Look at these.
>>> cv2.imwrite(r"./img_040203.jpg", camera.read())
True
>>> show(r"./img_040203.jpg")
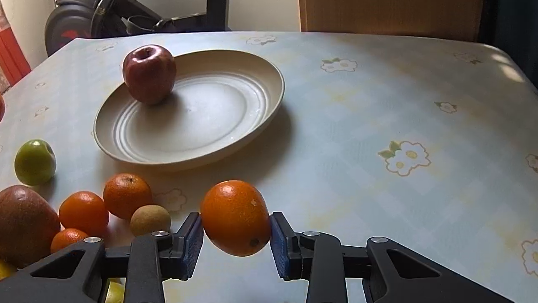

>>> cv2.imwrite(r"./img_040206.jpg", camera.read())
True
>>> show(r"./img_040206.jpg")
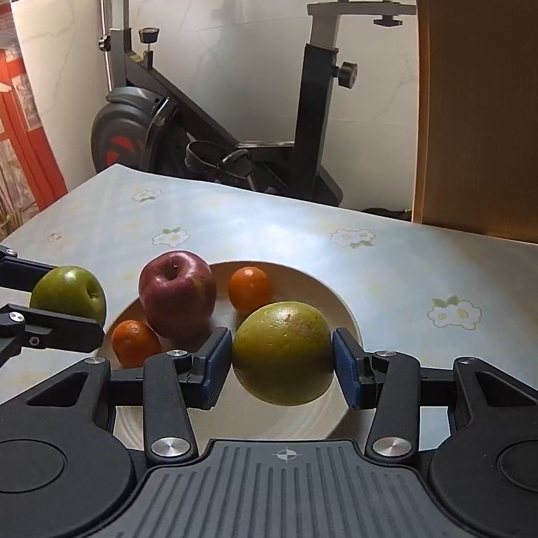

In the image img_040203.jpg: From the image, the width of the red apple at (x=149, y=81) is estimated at 58 millimeters.
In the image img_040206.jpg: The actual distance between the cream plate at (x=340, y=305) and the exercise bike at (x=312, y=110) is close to 569 millimeters.
